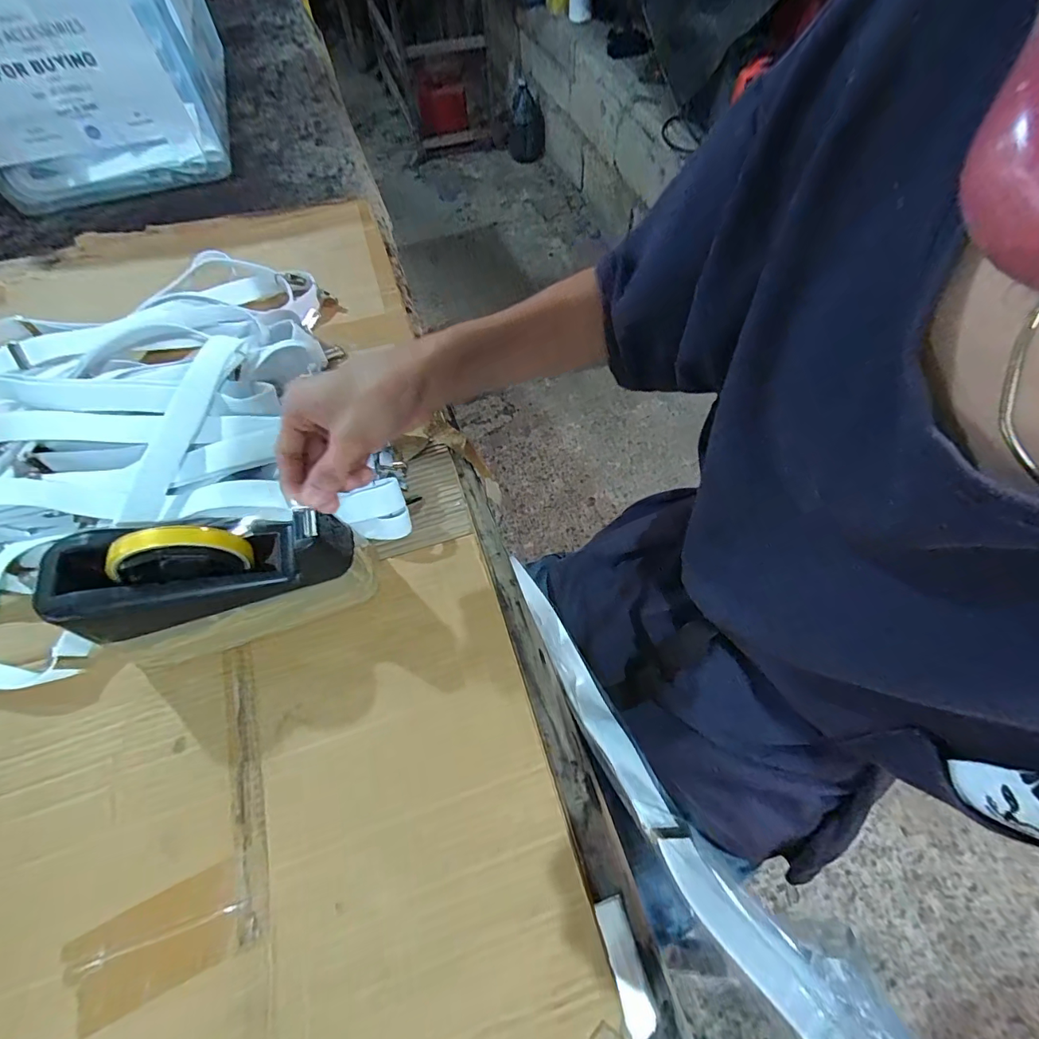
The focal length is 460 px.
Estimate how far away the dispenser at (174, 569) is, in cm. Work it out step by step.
Edge pixels: (32, 593), (353, 563)
Physical size ≈ 23.5 cm
Apparent size = sqrt((353 - 32)^2 + (593 - 563)^2) = 322 px
Depth = focal length * physical size / apparent size = 460 * 23.5 / 322 = 33.6 cm
